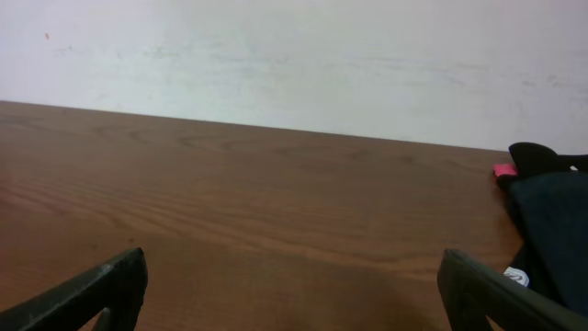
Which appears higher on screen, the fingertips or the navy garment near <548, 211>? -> The navy garment near <548, 211>.
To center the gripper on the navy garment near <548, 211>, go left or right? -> Right.
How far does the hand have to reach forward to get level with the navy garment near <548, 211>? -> Around 0.241 m.
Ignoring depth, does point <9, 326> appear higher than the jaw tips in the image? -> No.
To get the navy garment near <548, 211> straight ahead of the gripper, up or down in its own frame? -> Down.
